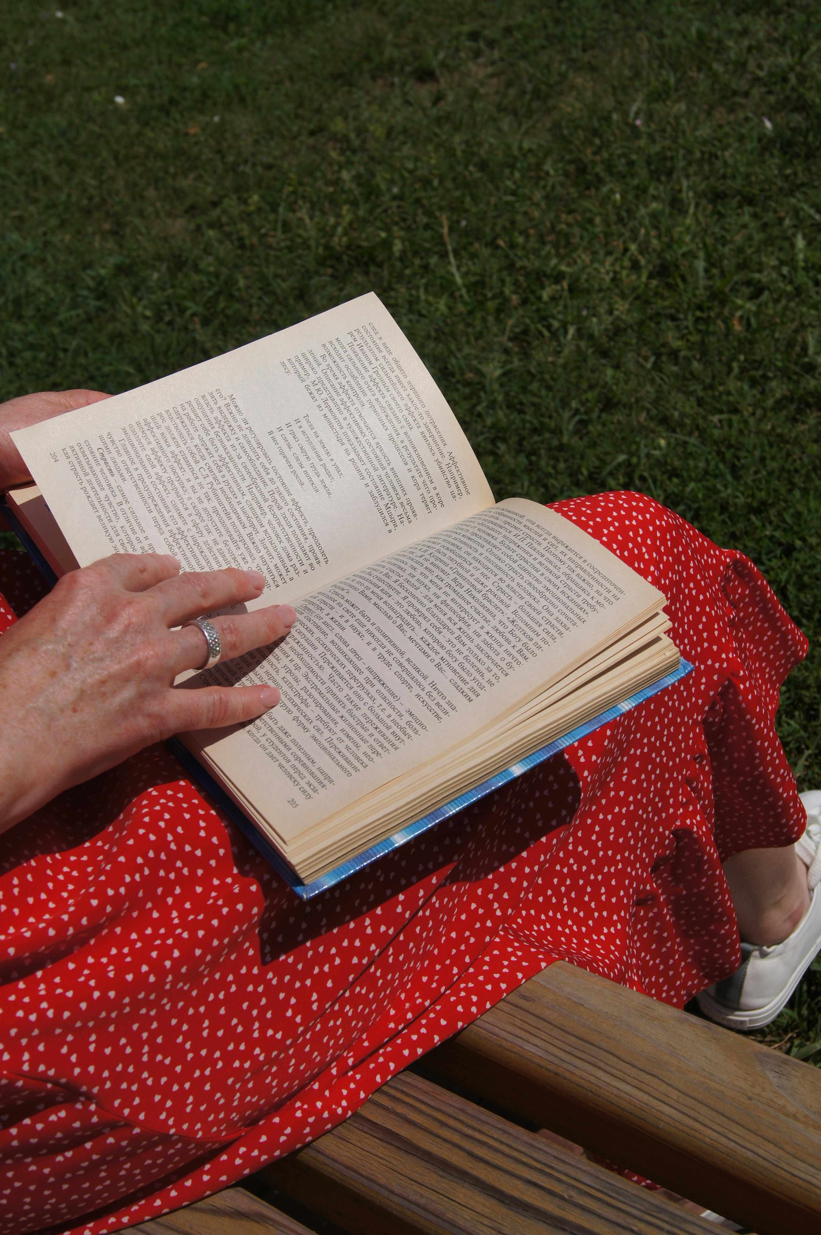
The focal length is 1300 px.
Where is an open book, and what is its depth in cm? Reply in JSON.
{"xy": [359, 576], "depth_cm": 60.3}
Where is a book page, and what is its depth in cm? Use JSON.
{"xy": [266, 456], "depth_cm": 61.5}
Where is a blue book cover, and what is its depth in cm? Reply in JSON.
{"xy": [418, 824], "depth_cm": 52.0}
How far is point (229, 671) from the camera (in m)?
0.573
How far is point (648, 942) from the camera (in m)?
0.690
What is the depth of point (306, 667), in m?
0.565
